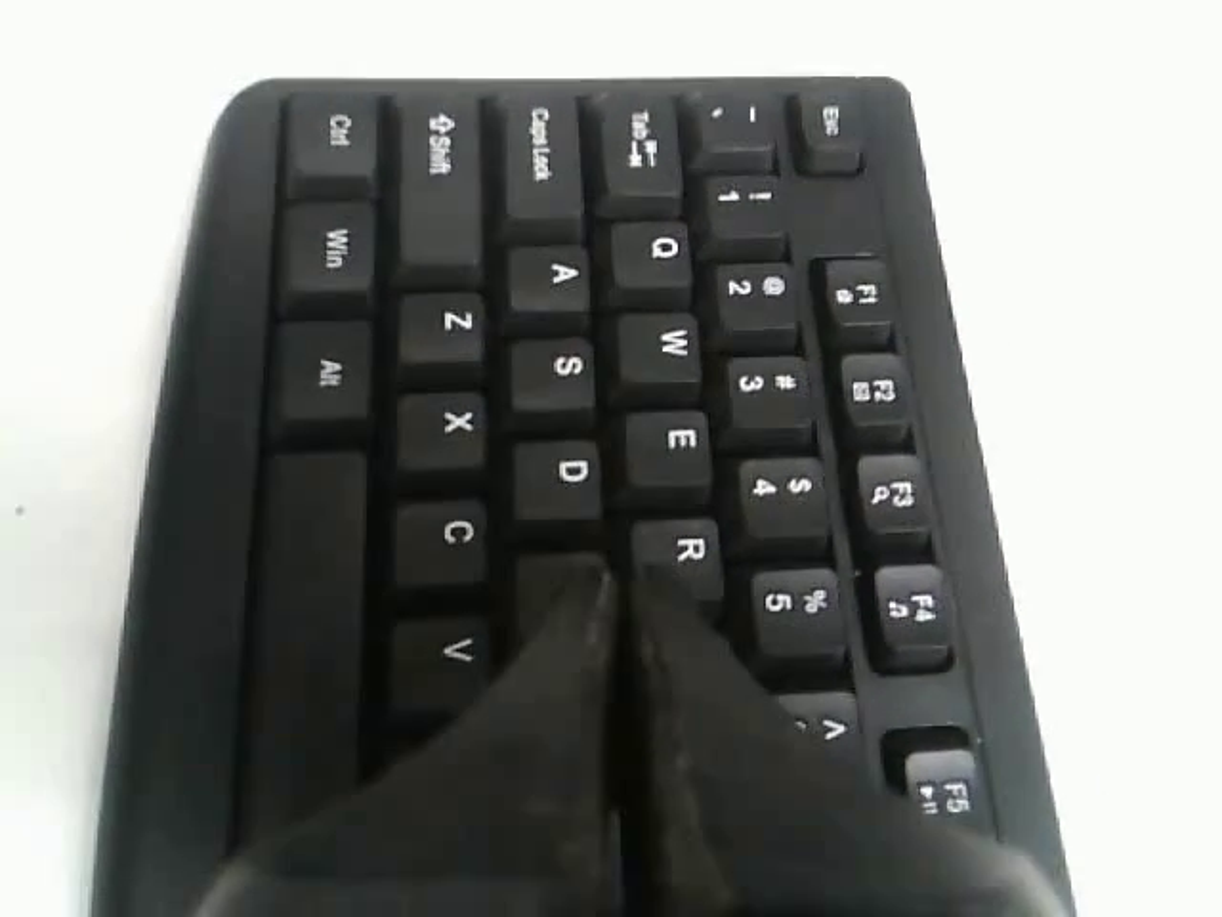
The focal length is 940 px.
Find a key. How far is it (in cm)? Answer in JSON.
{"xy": [440, 253], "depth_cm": 16.9}
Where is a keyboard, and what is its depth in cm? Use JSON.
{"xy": [503, 329], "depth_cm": 16.7}
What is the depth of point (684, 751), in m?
0.073
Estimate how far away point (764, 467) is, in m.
0.159
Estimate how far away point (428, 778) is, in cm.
6.8
